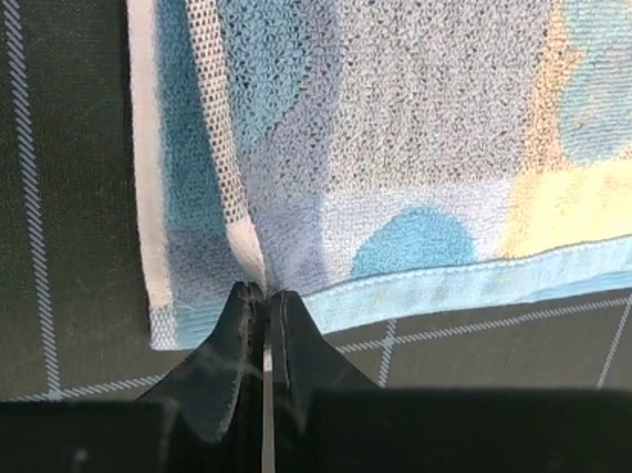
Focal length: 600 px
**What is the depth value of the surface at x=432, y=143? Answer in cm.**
Approximately 17 centimetres

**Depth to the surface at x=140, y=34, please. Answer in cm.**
Approximately 13 centimetres

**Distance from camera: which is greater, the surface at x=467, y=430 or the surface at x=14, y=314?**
The surface at x=14, y=314

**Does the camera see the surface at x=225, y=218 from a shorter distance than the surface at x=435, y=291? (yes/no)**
Yes

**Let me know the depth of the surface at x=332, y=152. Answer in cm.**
Approximately 16 centimetres

